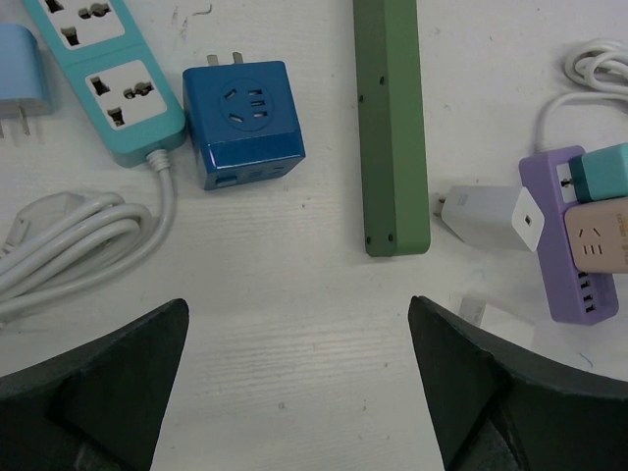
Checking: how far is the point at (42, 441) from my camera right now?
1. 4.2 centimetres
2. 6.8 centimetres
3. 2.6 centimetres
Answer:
2
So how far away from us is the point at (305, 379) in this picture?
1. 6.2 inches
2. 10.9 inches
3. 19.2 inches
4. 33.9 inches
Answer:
2
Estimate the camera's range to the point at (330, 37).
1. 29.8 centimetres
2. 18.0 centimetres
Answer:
1
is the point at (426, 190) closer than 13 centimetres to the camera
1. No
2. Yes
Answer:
1
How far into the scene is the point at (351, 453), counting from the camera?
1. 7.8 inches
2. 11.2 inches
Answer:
2
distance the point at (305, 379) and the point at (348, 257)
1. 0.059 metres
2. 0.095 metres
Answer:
2
